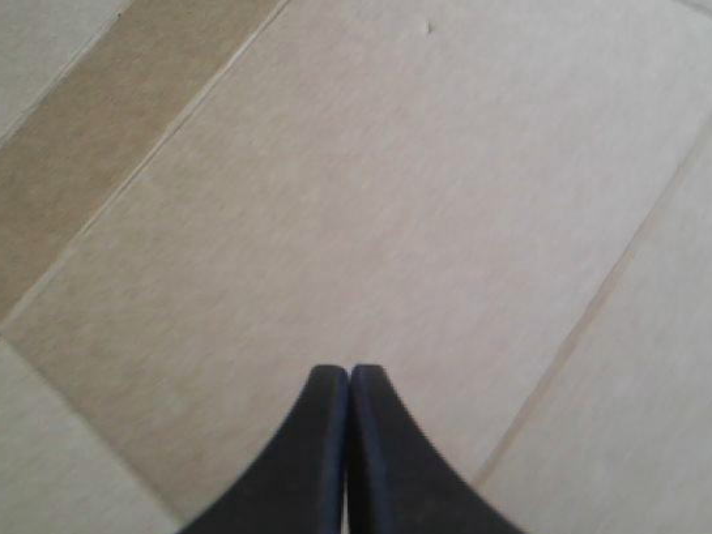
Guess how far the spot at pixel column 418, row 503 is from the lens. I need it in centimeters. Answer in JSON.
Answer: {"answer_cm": 7.7}
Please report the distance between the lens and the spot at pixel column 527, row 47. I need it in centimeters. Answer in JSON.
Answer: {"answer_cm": 31.4}
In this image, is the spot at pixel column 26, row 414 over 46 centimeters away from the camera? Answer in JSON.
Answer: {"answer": false}
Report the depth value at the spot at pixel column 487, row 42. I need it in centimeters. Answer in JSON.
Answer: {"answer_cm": 31.9}
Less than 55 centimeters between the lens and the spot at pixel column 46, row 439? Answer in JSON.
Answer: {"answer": true}
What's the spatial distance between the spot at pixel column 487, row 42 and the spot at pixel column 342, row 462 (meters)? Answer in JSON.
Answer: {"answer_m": 0.270}
